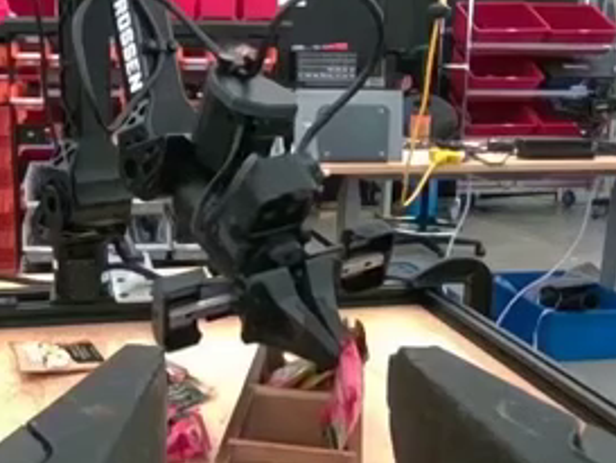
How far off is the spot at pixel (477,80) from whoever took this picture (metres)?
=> roughly 4.398m
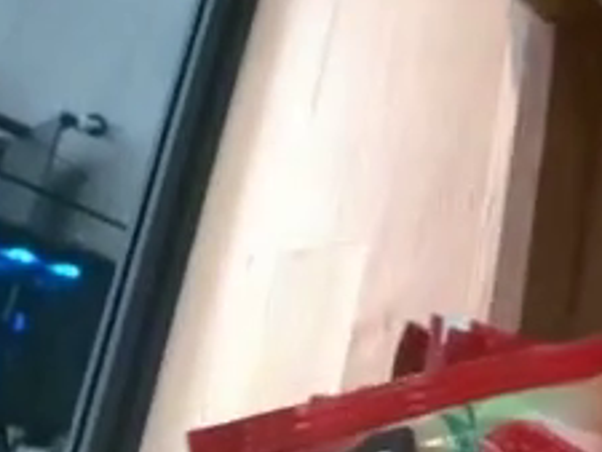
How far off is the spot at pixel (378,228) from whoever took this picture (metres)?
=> roughly 0.278m
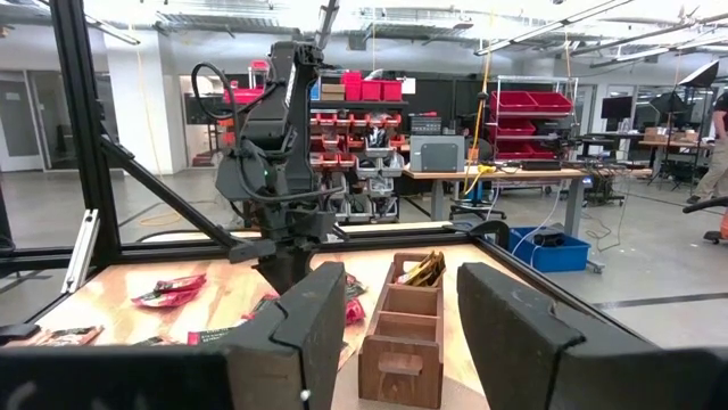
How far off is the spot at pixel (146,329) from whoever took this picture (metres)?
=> roughly 0.471m
